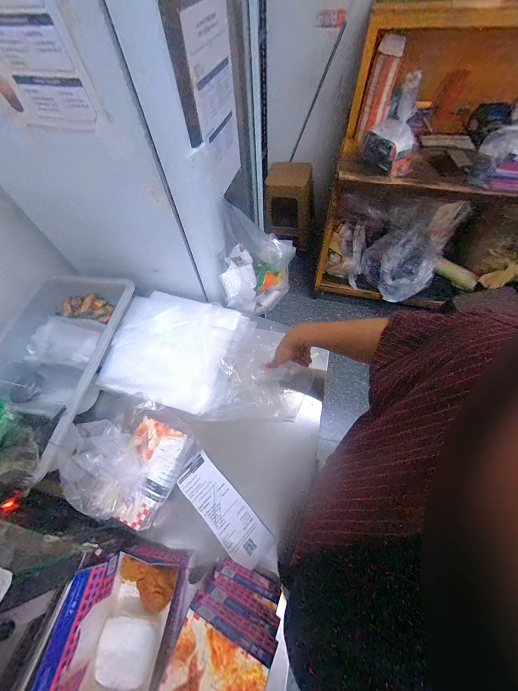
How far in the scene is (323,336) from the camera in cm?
50.7

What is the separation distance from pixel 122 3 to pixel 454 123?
1.559m

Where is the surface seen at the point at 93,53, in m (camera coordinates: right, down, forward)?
(-0.226, -0.397, 0.338)

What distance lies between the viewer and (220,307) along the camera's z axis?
700mm

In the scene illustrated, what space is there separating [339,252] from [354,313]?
423 millimetres

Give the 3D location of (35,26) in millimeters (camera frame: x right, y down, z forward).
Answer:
(-291, -416, 324)

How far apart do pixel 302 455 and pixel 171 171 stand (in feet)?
2.052

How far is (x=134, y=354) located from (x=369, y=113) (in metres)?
1.469

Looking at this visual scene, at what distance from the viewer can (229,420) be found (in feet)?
1.872

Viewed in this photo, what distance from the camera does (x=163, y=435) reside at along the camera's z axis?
51.3 cm

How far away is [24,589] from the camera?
281 millimetres

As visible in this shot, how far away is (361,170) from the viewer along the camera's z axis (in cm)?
116.1

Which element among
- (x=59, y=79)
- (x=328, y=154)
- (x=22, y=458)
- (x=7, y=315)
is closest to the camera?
(x=59, y=79)

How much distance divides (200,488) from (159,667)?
0.774 ft

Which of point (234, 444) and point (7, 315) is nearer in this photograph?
point (234, 444)

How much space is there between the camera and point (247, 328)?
693mm

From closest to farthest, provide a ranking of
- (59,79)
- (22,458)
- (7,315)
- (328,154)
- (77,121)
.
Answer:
(59,79), (77,121), (22,458), (7,315), (328,154)

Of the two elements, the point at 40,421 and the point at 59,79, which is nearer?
the point at 59,79

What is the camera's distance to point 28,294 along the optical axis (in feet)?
2.189

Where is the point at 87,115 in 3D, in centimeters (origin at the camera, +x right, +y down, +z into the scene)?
(-27.5, -36.9, 39.9)

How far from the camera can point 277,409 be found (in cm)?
58.2

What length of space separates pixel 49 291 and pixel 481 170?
1576 mm

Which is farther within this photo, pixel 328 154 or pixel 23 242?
pixel 328 154
